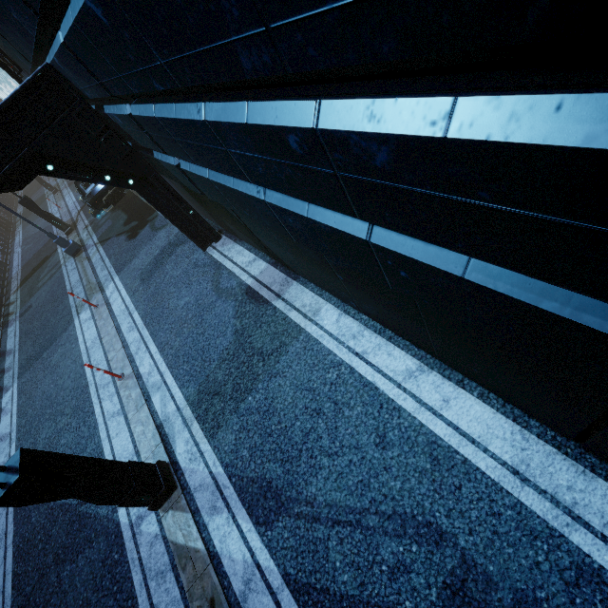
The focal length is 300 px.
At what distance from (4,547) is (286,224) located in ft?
32.3

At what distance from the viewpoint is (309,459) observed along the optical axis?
4711mm

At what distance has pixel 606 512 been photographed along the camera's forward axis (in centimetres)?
307

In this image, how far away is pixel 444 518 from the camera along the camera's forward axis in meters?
3.62

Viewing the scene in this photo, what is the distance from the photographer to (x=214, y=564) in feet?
15.1

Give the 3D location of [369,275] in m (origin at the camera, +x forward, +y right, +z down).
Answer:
(2.90, 0.62, -0.28)

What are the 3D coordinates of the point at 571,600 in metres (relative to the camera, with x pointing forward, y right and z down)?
(2.90, 2.55, 2.83)

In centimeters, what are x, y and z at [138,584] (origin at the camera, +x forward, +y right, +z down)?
(498, -272, 460)

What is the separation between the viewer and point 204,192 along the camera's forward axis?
17.6ft

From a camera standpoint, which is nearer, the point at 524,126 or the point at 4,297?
the point at 524,126

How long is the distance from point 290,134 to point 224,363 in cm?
551

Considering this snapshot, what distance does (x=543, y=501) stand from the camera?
3312mm

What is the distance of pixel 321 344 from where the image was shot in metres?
5.66

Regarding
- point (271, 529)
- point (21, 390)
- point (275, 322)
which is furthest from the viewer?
point (21, 390)

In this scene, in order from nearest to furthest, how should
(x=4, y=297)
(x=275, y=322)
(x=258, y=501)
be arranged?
1. (x=258, y=501)
2. (x=275, y=322)
3. (x=4, y=297)

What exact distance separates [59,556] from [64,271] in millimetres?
12577

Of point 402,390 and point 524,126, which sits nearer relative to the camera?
point 524,126

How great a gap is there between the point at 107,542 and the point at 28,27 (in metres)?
8.59

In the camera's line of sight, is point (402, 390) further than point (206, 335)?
No

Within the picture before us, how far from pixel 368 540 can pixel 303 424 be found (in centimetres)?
175

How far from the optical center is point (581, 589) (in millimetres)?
2902

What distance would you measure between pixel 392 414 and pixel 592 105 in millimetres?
4281

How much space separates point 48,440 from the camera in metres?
8.17
